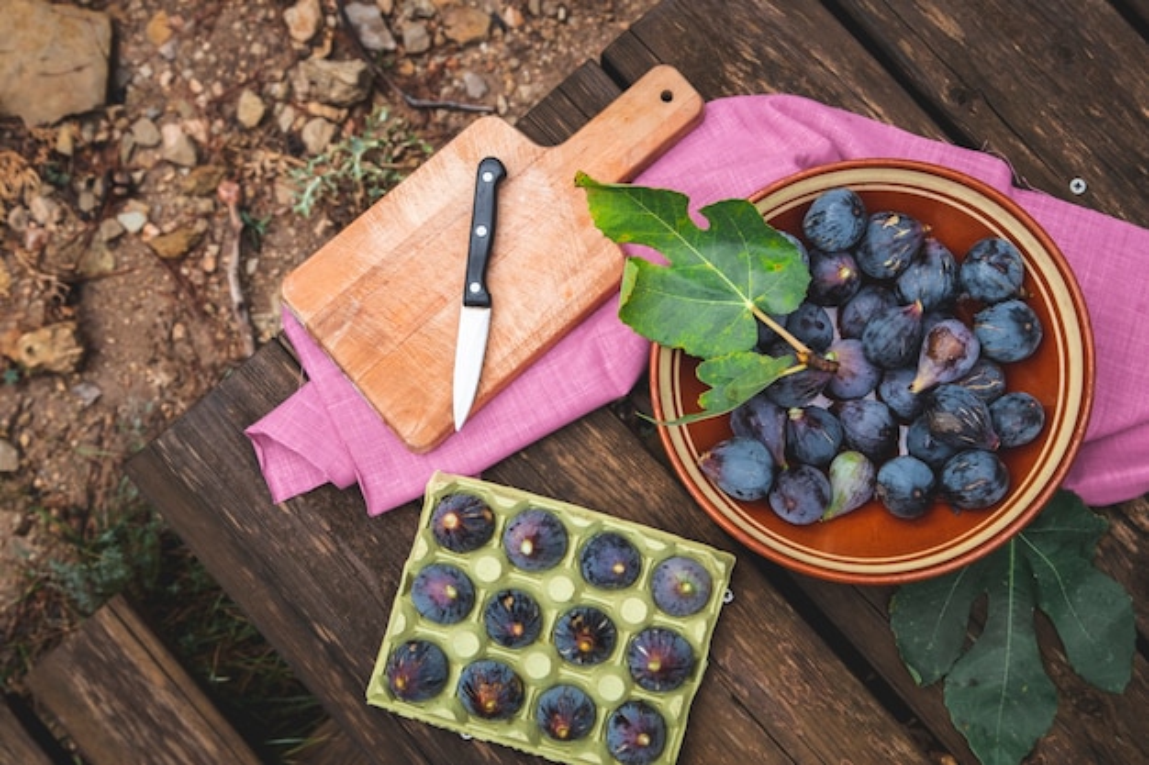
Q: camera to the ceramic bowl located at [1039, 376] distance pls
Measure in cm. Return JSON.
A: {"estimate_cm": 100}
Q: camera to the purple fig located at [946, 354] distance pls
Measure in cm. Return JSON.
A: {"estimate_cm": 98}
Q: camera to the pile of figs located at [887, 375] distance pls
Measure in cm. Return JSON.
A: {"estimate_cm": 101}
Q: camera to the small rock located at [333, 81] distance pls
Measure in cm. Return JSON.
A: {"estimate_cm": 147}
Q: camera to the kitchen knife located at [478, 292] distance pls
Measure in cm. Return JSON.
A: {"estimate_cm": 110}
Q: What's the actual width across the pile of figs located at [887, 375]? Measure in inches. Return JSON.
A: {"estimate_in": 9}
